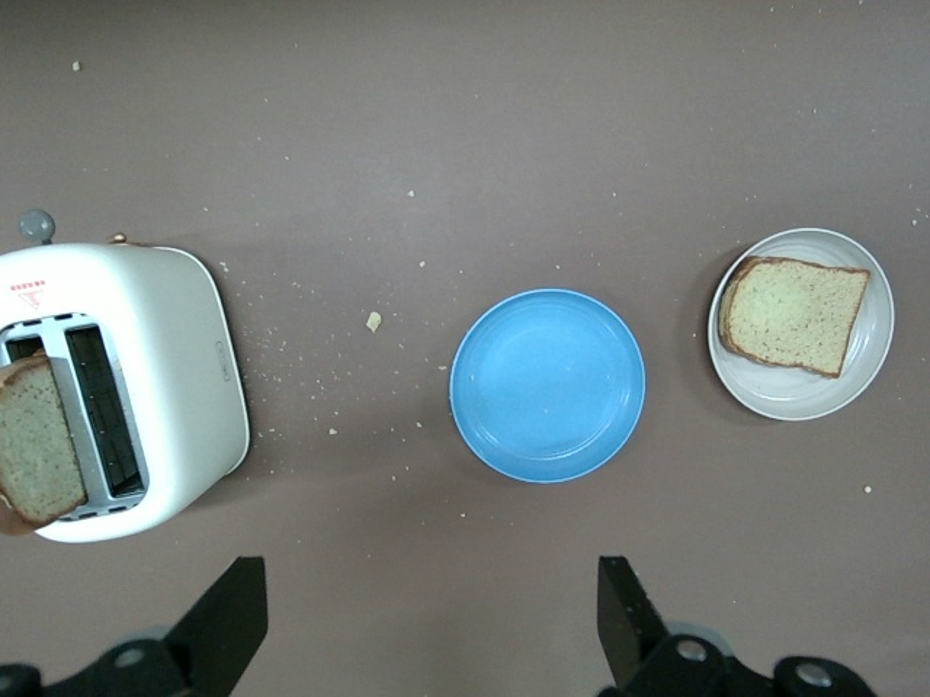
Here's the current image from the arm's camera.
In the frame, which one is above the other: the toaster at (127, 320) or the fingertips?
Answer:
The toaster at (127, 320) appears above the fingertips in the frame.
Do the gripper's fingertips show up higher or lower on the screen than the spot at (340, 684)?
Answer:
The gripper's fingertips are higher in the shot.
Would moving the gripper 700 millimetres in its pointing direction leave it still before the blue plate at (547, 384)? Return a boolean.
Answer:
False
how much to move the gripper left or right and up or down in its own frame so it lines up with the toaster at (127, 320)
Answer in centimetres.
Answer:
In the tool frame, pointing the fingers straight at the toaster at (127, 320) calls for a shift of 23.8 centimetres left and 6.6 centimetres up.
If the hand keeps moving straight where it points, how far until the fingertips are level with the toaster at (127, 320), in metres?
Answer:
Approximately 0.246 metres.
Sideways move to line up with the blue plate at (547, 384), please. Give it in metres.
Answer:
0.090 metres right.
